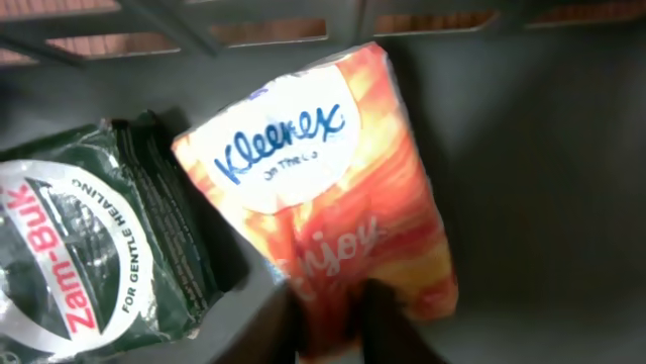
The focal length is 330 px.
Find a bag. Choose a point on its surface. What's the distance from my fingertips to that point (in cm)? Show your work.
Where the fingertips would meet: pixel (322, 298), depth ≈ 9.5 cm
Bag: pixel (301, 162), depth ≈ 7.9 cm
Ahead = object depth - fingertip depth = 7.9 - 9.5 = -1.6 cm
Right of the fingertips ≈ -0.5 cm
Down from the fingertips ≈ -3.9 cm
Total distance = √(ahead² + right² + down²) = √((-1.6)² + (-0.5)² + (-3.9)²) = 4.2 cm
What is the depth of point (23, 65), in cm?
9.0
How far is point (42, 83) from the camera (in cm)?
9.5
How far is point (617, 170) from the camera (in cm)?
10.2
